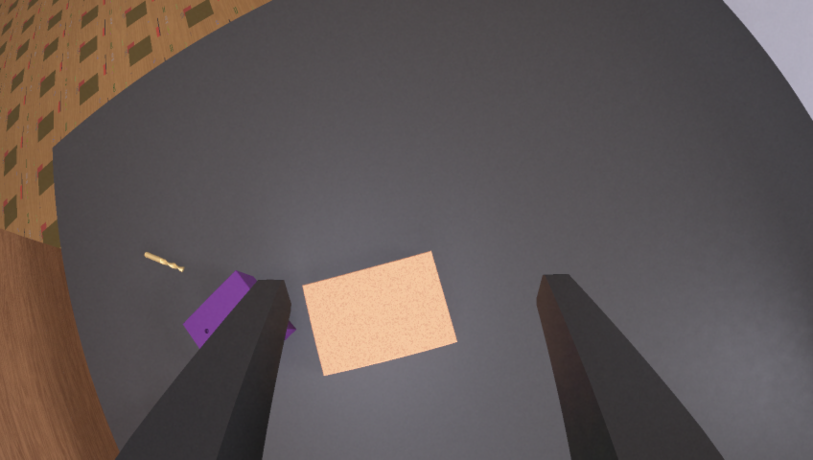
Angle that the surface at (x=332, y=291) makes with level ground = 0°
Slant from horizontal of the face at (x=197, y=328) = 0°
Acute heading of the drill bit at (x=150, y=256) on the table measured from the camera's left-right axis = 15°
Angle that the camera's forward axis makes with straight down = 15°
